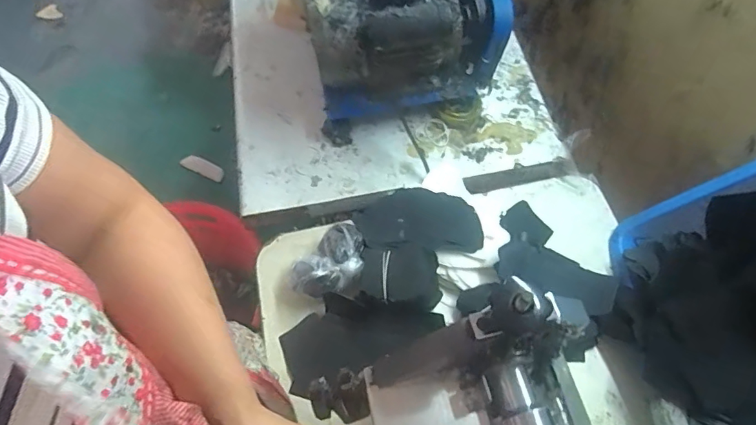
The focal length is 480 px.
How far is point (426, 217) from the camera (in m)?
0.658
